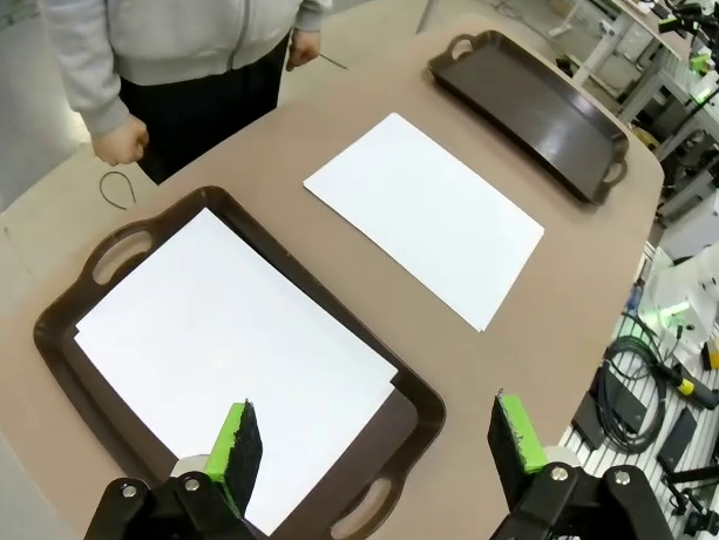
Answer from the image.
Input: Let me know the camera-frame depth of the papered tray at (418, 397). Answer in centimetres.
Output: 44
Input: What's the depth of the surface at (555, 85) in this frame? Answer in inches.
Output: 30
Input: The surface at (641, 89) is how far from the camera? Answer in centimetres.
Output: 164
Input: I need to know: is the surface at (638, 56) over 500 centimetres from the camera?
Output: nope
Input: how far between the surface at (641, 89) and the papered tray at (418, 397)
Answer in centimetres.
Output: 208
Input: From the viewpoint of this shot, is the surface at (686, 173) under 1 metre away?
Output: nope
